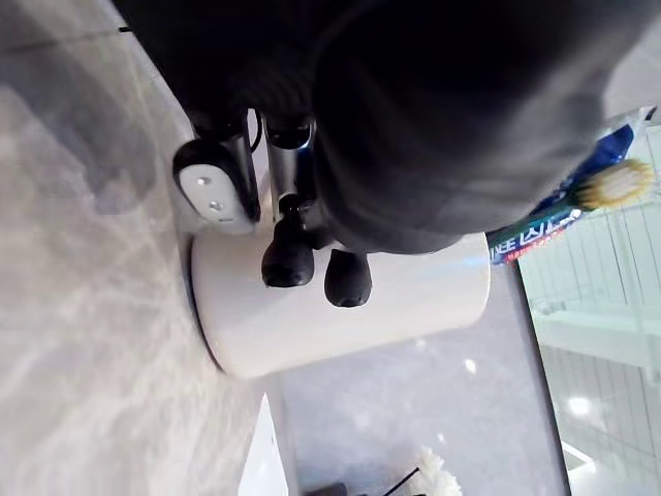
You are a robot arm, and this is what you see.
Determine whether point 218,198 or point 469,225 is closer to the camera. Point 469,225, I think.
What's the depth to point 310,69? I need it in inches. It's 2.4 inches away.
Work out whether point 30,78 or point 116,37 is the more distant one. It would be point 116,37.
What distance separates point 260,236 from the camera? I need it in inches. Approximately 6.2 inches.
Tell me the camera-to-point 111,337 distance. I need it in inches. Depth: 3.0 inches.
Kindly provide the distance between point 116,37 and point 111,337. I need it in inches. 4.0 inches or so.
